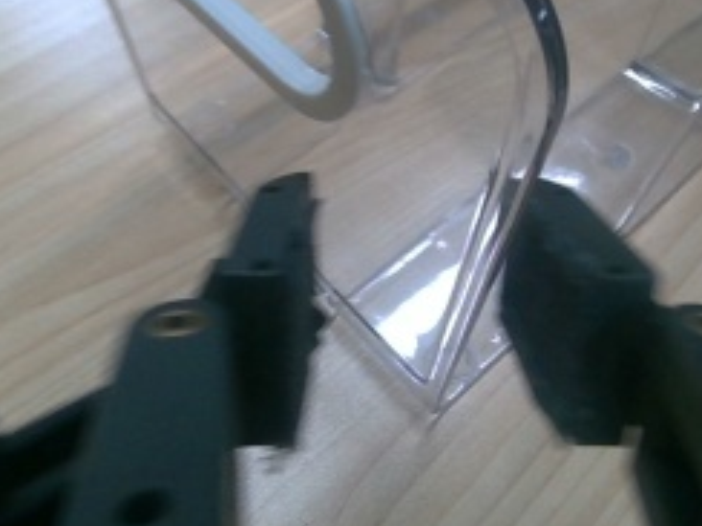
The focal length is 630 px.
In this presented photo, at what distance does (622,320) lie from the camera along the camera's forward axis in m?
0.078

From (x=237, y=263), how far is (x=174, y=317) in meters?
0.011

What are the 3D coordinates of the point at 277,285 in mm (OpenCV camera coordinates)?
(-9, 3, 81)

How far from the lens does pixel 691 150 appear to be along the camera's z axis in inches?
8.94

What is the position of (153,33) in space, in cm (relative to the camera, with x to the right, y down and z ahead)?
(-8.1, -9.5, 25.6)

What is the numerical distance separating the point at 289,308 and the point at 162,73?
0.635 feet

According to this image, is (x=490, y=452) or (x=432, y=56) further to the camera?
(x=432, y=56)

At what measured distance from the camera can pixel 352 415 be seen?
0.597ft

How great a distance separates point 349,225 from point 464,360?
0.059 metres

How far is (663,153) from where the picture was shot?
0.226 metres

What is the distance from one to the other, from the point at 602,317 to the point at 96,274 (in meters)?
0.169

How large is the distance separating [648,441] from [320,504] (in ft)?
0.371

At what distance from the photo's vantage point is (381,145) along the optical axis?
0.752 ft

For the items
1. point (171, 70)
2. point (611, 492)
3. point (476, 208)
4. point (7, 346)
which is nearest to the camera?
point (611, 492)

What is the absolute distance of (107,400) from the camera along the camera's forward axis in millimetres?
65

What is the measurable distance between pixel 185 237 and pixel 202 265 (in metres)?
0.013

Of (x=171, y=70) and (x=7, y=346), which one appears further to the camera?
(x=171, y=70)

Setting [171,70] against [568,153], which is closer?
[568,153]

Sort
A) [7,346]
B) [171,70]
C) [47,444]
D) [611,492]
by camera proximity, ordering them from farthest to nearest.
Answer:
[171,70] → [7,346] → [611,492] → [47,444]

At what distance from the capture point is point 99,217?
0.701 ft

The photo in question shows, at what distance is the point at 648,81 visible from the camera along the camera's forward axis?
0.243m

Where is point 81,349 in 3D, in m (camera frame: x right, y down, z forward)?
(-0.081, 0.026, 0.192)

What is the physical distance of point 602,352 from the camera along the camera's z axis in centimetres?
8.0
